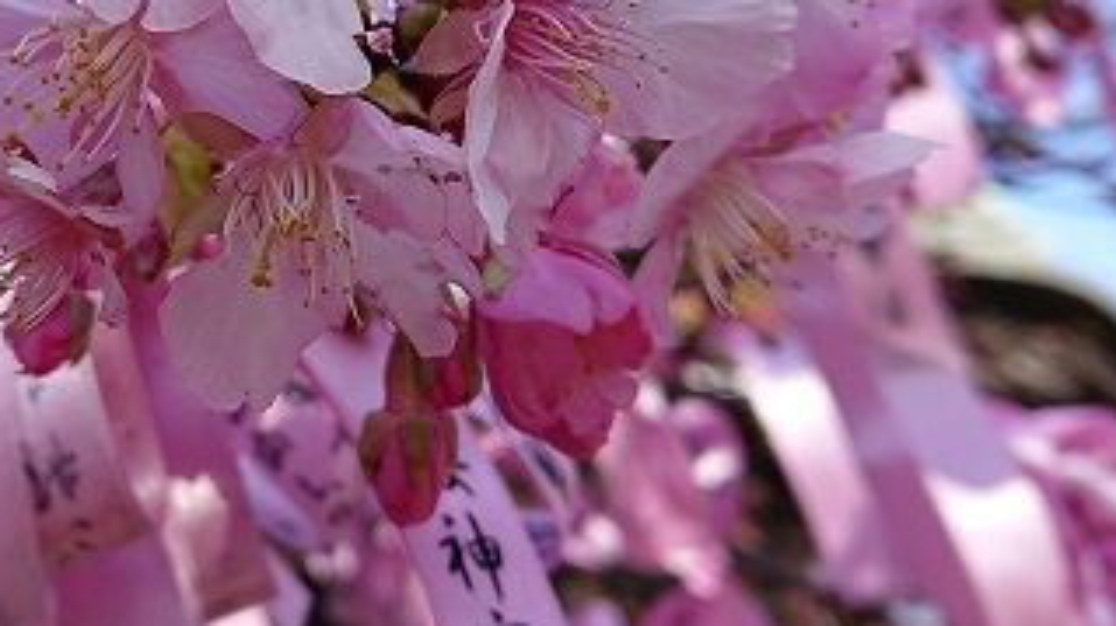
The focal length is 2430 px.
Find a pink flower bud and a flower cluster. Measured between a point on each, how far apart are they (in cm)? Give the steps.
Pink flower bud: at (564, 347), depth ≈ 17.5 cm
Flower cluster: at (190, 12), depth ≈ 15.8 cm
Difference in the image plane ≈ 3.5 cm
Depth difference = 17.5 − 15.8 = 1.7 cm
Distance = √(difference in the image plane² + depth difference²) = √(3.5² + 1.7²) = 3.9 cm
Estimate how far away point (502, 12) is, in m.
0.16
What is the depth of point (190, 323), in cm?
16.9
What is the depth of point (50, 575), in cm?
21.7
